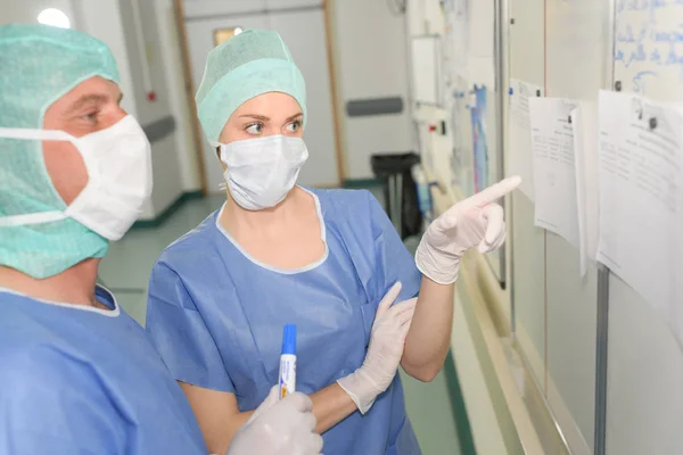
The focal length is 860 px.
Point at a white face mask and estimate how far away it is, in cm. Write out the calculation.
Position in the image: (262, 168)
Edges: (228, 185), (305, 148)
Apparent size = √((305 − 228)² + (185 − 148)²) = 85 px
Actual size ≈ 14.1 cm
Distance = focal length × actual size ÷ apparent size = 860 × 14.1 ÷ 85 = 142.7 cm
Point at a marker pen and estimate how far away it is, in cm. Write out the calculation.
Position in the image: (288, 362)
Edges: (284, 397), (289, 324)
Apparent size = √((289 − 284)² + (397 − 324)²) = 73 px
Actual size ≈ 10.3 cm
Distance = focal length × actual size ÷ apparent size = 860 × 10.3 ÷ 73 = 121.3 cm
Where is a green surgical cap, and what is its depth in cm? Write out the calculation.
Position in the image: (246, 77)
Edges: (197, 109), (288, 49)
Apparent size = √((288 − 197)² + (109 − 49)²) = 109 px
Actual size ≈ 17.9 cm
Distance = focal length × actual size ÷ apparent size = 860 × 17.9 ÷ 109 = 141.2 cm
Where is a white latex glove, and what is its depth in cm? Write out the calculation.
Position in the image: (381, 350)
Edges: (359, 410), (401, 286)
Apparent size = √((401 − 359)² + (410 − 286)²) = 131 px
Actual size ≈ 21.1 cm
Distance = focal length × actual size ÷ apparent size = 860 × 21.1 ÷ 131 = 138.5 cm
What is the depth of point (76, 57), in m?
1.111
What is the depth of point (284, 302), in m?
1.386
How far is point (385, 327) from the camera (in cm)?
140.1
